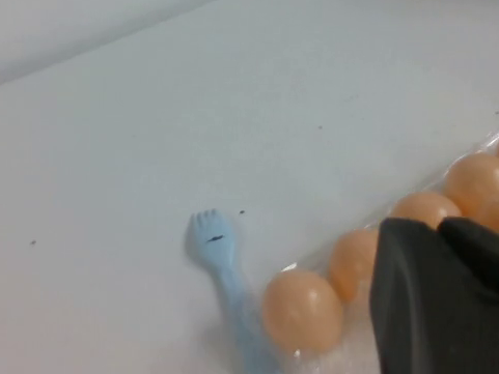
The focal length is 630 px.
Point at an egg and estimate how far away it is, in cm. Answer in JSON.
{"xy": [301, 311], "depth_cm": 32.8}
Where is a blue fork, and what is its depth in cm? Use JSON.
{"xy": [212, 233], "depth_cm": 43.9}
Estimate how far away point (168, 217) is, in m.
0.471
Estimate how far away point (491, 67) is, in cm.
52.2
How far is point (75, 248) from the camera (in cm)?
46.7
